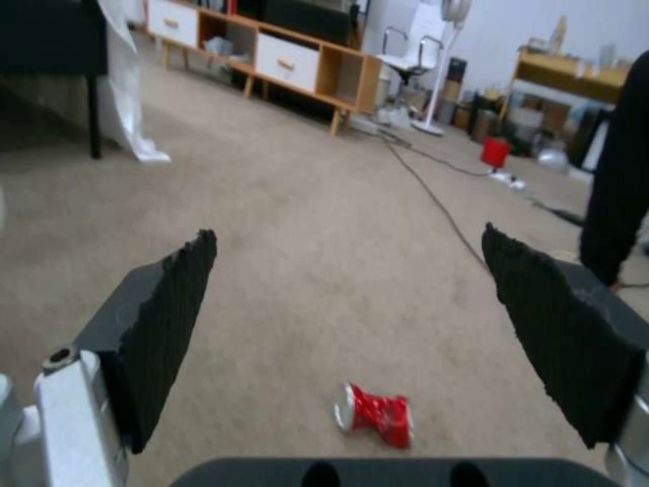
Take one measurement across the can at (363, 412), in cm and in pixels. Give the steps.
Real span ≈ 11.4 cm
Edge pixels: (335, 405), (411, 425)
Span in pixels = sqrt((411 - 335)^2 + (425 - 405)^2) = 79 px
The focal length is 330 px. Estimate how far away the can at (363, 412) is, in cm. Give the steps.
Depth = focal length * real span / span in pixels = 330 * 11.4 / 79 = 47.6 cm
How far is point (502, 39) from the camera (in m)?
4.076
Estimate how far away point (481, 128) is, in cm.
341.1
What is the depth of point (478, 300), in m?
0.885
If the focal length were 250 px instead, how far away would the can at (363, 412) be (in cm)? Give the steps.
Depth = focal length * real span / span in pixels = 250 * 11.4 / 79 = 36.1 cm
